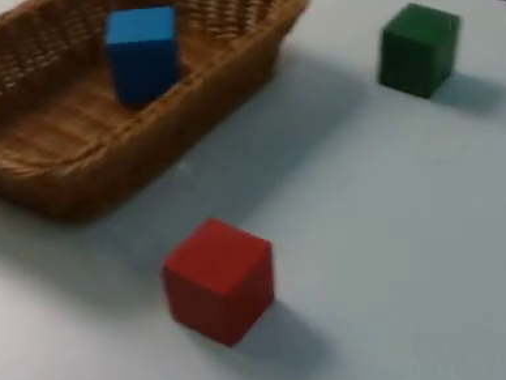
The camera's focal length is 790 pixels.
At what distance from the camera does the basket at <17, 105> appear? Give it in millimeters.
657

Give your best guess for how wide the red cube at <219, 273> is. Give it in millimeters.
72

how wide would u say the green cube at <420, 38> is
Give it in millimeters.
66

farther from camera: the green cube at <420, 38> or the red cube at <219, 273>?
green cube

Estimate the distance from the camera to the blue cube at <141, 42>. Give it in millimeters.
620

